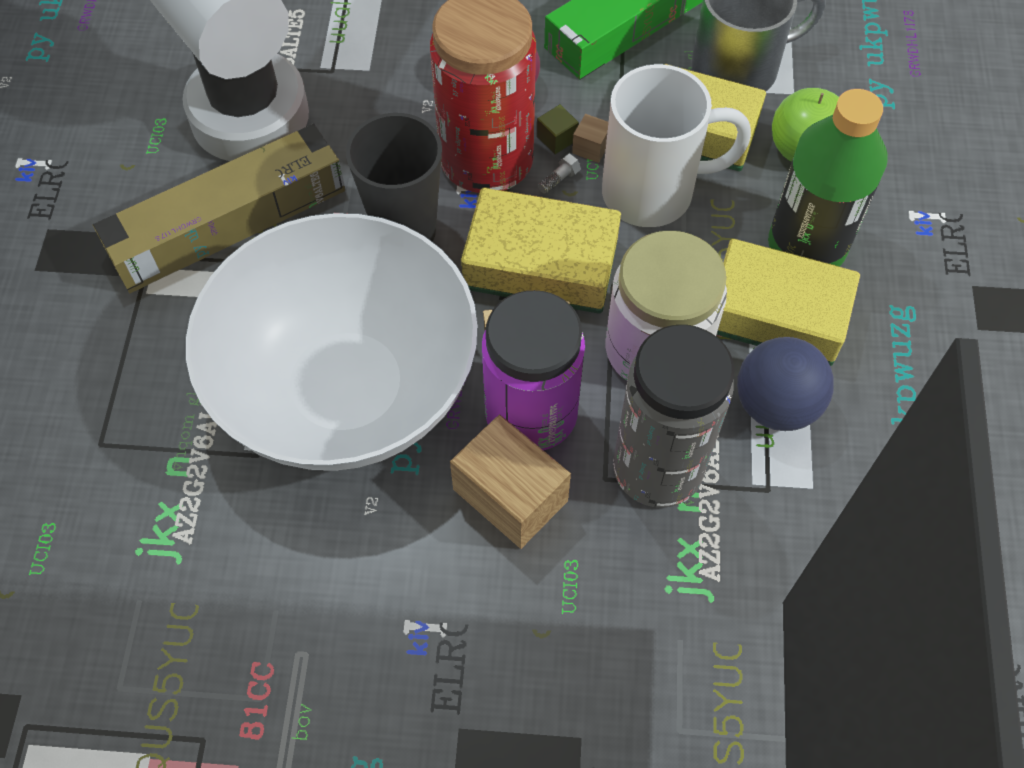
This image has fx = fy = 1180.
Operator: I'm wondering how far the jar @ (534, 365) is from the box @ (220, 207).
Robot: Close to 12.0 inches.
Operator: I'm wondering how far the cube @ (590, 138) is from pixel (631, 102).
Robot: Close to 2.2 inches.
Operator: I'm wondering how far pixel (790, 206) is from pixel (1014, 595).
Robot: Close to 12.1 inches.
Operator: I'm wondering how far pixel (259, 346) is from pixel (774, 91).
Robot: Close to 18.8 inches.
